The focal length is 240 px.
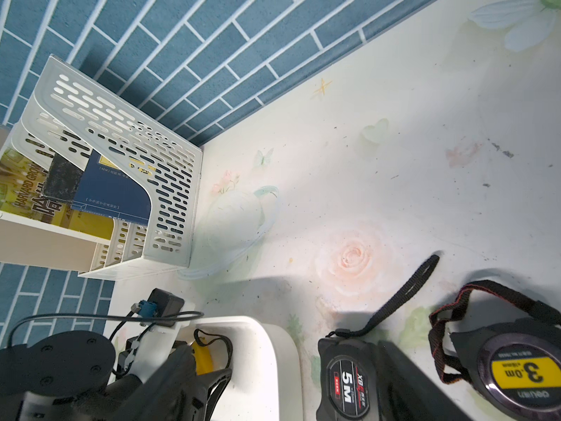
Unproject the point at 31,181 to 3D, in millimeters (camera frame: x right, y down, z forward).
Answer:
(-439, -48, 414)

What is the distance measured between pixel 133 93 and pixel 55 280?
491mm

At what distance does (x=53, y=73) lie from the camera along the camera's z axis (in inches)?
13.86

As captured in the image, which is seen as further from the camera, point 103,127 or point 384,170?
point 103,127

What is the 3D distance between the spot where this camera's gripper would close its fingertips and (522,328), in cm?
18.4

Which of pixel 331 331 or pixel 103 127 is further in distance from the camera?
pixel 103 127

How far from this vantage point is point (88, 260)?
1.830 ft

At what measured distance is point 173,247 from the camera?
0.45 m

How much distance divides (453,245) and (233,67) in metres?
0.43

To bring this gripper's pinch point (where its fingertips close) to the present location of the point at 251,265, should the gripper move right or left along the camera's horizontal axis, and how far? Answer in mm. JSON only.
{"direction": "left", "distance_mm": 46}

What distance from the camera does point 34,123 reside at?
0.38m

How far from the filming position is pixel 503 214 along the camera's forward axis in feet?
0.71

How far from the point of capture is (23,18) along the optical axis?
0.37 metres

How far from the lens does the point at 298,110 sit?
423 mm

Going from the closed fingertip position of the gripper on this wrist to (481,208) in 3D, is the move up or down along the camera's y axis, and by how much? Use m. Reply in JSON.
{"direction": "up", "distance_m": 0.056}

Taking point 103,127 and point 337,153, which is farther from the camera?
point 103,127

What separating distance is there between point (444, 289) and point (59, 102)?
543mm

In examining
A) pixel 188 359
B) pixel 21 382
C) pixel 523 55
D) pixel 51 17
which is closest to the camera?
pixel 188 359

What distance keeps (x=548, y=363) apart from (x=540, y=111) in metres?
0.21

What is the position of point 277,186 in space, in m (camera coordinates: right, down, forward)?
(-0.005, -0.036, 0.395)

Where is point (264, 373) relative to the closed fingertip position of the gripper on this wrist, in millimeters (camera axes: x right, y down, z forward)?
(-20, 143, 205)

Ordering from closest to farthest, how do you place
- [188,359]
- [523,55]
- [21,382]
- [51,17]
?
[188,359]
[21,382]
[523,55]
[51,17]

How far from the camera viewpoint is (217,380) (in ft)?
0.87

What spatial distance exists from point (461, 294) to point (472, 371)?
2.18 inches

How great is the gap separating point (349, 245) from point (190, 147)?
41.9 cm

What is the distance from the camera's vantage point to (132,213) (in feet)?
1.43

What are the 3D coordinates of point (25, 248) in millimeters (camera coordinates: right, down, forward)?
(-532, 73, 485)
